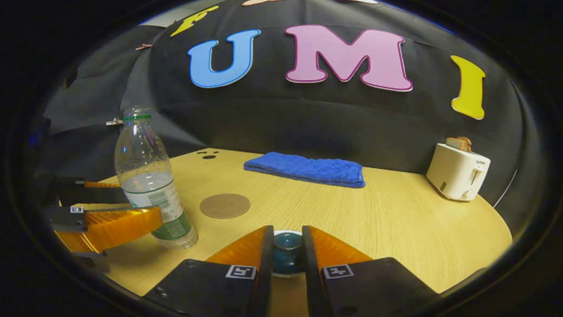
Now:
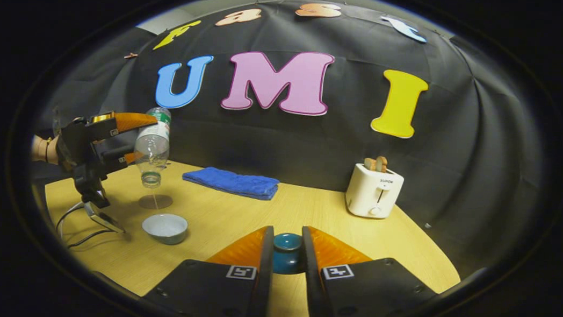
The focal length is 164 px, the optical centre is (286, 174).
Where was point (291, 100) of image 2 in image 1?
[373, 74]
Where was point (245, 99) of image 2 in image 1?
[317, 71]
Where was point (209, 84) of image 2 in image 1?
[263, 57]
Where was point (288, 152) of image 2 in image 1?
[371, 132]
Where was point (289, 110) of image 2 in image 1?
[373, 84]
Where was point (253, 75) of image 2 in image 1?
[321, 46]
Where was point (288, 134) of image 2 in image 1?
[371, 112]
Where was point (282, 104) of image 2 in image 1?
[364, 77]
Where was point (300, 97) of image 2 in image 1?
[382, 72]
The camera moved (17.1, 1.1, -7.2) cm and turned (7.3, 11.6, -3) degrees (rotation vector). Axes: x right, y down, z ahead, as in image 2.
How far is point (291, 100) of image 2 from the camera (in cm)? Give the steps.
Match in image 1: (373, 74)
Lens distortion: too large to triangulate
Depth by eye ≈ 48.9 cm
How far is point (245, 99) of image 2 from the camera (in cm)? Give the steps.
Match in image 1: (317, 71)
Lens distortion: too large to triangulate
Depth by eye ≈ 50.3 cm
